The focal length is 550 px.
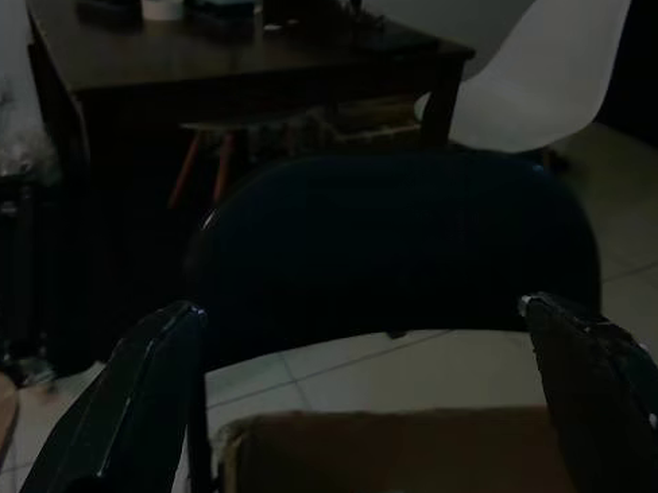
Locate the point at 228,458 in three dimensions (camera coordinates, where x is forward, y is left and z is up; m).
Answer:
(0.427, 0.076, -0.162)

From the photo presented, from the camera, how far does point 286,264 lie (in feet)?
1.678

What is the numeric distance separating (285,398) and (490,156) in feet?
2.606

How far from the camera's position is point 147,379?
0.080m

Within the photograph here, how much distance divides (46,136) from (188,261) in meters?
1.404

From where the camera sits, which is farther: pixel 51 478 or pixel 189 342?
pixel 189 342

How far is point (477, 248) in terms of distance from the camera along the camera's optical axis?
1.838 ft

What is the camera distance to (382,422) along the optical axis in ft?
1.554

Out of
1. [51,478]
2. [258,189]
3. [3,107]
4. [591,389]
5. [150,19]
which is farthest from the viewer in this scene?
[3,107]

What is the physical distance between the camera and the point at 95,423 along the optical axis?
2.79 inches

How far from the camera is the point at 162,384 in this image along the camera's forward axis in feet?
0.280

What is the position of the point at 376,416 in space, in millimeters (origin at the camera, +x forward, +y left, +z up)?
(470, -40, -142)

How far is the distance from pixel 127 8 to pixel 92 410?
3.933 feet

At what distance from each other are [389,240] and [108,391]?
1.547 feet

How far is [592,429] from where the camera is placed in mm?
86

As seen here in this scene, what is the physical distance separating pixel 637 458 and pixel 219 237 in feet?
1.433

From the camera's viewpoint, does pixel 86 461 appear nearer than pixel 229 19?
Yes

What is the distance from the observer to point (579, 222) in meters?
0.572

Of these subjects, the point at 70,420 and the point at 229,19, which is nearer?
the point at 70,420

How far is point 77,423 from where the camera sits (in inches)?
2.81

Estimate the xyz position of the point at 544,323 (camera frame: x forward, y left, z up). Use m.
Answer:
(0.105, -0.040, -0.014)

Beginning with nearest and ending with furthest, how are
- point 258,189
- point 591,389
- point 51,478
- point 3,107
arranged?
1. point 51,478
2. point 591,389
3. point 258,189
4. point 3,107

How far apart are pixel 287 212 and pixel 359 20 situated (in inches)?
30.40
